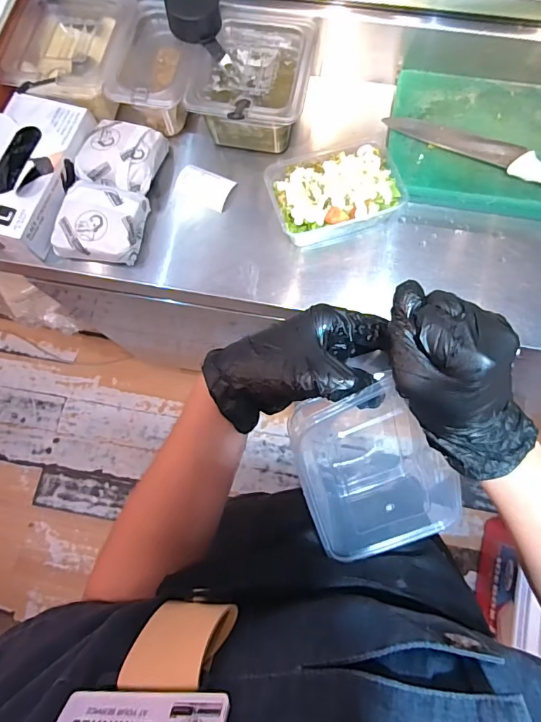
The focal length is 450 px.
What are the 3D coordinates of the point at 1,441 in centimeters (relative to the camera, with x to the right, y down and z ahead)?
(-75.2, 21.8, 130.9)

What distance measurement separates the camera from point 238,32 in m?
0.58

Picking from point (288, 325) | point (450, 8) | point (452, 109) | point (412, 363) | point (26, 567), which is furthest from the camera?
point (26, 567)

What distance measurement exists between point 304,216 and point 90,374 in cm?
99.7

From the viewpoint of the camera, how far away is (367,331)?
1.015 feet

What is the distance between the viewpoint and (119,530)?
348mm

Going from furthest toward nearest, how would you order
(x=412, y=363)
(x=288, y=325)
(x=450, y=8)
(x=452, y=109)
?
(x=452, y=109) → (x=450, y=8) → (x=288, y=325) → (x=412, y=363)

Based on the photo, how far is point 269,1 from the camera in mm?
592

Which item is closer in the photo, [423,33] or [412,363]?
[412,363]

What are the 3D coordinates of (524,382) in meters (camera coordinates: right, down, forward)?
(0.709, 0.053, 1.248)

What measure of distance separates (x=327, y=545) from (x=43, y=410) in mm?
1176

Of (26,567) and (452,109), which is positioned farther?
(26,567)

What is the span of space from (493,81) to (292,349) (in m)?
0.58

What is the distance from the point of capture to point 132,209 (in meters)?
0.58

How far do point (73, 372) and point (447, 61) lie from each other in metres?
1.20

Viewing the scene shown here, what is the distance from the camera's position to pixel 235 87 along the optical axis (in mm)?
575

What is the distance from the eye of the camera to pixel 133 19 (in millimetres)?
581

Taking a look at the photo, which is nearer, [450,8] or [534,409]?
[450,8]

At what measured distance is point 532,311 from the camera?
0.56m

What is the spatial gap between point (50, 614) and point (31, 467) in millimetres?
1088

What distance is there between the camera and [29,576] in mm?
1219

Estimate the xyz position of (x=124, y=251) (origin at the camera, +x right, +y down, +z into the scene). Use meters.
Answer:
(-0.184, -0.142, 0.571)

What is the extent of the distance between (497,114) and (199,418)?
0.59 m
